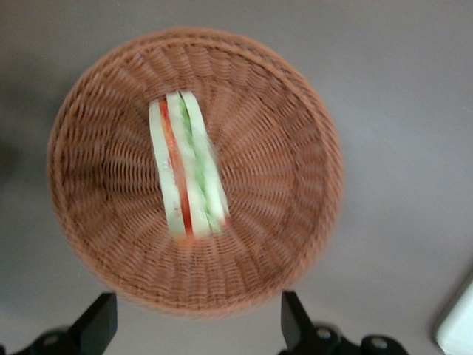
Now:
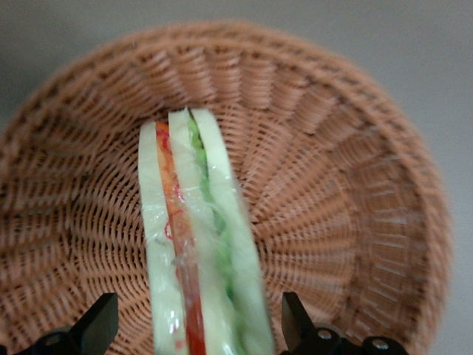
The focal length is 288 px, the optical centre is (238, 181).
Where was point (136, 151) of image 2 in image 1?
[136, 122]
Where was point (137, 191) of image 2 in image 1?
[142, 149]
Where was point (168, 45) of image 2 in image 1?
[140, 49]
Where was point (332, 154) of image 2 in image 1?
[263, 100]
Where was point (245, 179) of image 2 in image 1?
[210, 127]
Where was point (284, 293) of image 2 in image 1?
on the gripper
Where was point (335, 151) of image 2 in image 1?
[263, 96]
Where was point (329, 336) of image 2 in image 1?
on the gripper
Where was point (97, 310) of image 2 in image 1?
on the gripper
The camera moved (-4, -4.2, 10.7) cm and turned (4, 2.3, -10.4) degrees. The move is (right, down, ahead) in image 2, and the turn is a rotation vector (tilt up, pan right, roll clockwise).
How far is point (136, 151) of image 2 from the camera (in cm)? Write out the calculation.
Match in image 1: (136, 122)
Lens distortion: small
Corrected for the turn = (136, 122) rotated by (-4, -2.3, 10.4) degrees = (135, 123)
Shift in y = 123 - 151 = -28 px
Pixels from centre = 123 - 181 = -58 px
Depth = (focal length · move down - pixels from centre · move ahead) / shift = (288 · (-4.2) - (-58) · 10.7) / (-28) = (-1209.6 - (-620.6)) / (-28) = -589 / (-28) = 21.0 cm
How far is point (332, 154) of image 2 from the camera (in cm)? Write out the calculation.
Match in image 1: (263, 100)
Lens distortion: small
Corrected for the turn = (263, 100) rotated by (-4, -2.3, 10.4) degrees = (263, 126)
Shift in x = 263 - 332 = -69 px
Pixels from centre = 263 - 238 = 25 px
Depth = (focal length · move right - pixels from centre · move ahead) / shift = (288 · (-4) - 25 · 10.7) / (-69) = (-1152 - 267.5) / (-69) = -1419.5 / (-69) = 20.6 cm
